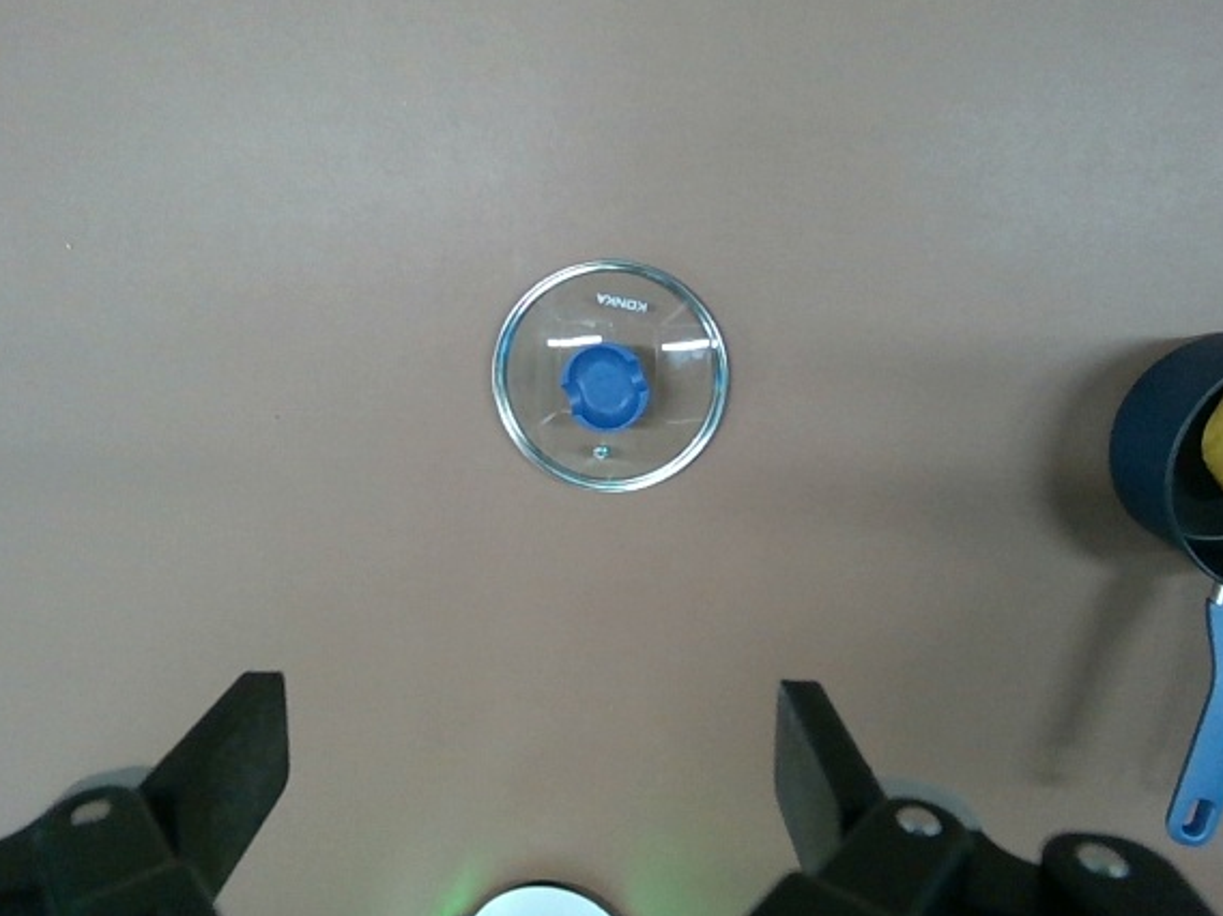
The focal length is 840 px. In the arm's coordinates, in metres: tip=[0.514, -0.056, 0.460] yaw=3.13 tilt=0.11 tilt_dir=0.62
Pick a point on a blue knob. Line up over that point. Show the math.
Blue knob: at (605, 383)
Spot straight below the gripper: (624, 412)
Offset right in the picture ≈ -0.013 m
Offset up in the picture ≈ 0.019 m
Picture right, in the arm's axes = (cos(yaw), sin(yaw)) = (cos(3.13), sin(3.13)) = (-1.000, 0.012)
Picture up, in the arm's axes = (-sin(yaw), cos(yaw)) = (-0.012, -1.000)
Move = offset right × picture right + offset up × picture up = -0.013 × (-1.000, 0.012) + 0.019 × (-0.012, -1.000) = (0.013, -0.019) m
Goal = tip + move = (0.514, -0.056) + (0.013, -0.019) = (0.527, -0.075) m
Distance to move = √(0.013² + (-0.019)²) = 0.023 m
Lined up already (within 0.02 m)? 0.023 ≥ 0.02, so no
